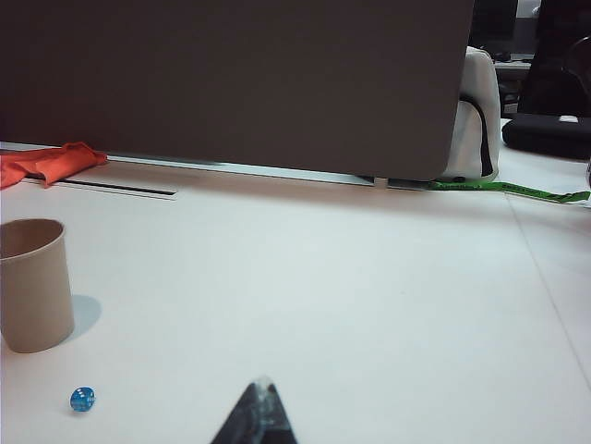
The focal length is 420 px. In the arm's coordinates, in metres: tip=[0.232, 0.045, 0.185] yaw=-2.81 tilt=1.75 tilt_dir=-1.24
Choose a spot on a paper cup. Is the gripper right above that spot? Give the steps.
Paper cup: at (35, 296)
Spot straight below the gripper: below the image
Offset right in the image ≈ -0.201 m
Offset up in the image ≈ 0.206 m
Image right, in the arm's axes = (cos(yaw), sin(yaw)) = (cos(-2.81), sin(-2.81)) = (-0.946, -0.326)
Image up, in the arm's axes = (-sin(yaw), cos(yaw)) = (0.326, -0.946)
Move = offset right * image right + offset up * image up = -0.201 * (-0.946, -0.326) + 0.206 * (0.326, -0.946) = (0.257, -0.129) m
Target = tip + move = (0.232, 0.045) + (0.257, -0.129) = (0.489, -0.084) m
Length of the move = sqrt(0.257^2 + (-0.129)^2) = 0.288 m
Lined up (within 0.02 m)? 0.288 >= 0.02, so no
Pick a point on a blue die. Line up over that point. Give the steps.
Blue die: at (83, 397)
Spot straight below the gripper: below the image
Offset right in the image ≈ -0.143 m
Offset up in the image ≈ 0.149 m
Image right, in the arm's axes = (cos(yaw), sin(yaw)) = (cos(-2.81), sin(-2.81)) = (-0.946, -0.326)
Image up, in the arm's axes = (-sin(yaw), cos(yaw)) = (0.326, -0.946)
Move = offset right * image right + offset up * image up = -0.143 * (-0.946, -0.326) + 0.149 * (0.326, -0.946) = (0.184, -0.094) m
Target = tip + move = (0.232, 0.045) + (0.184, -0.094) = (0.416, -0.049) m
Length of the move = sqrt(0.184^2 + (-0.094)^2) = 0.207 m
Lined up before moving (within 0.02 m)? 0.207 >= 0.02, so no
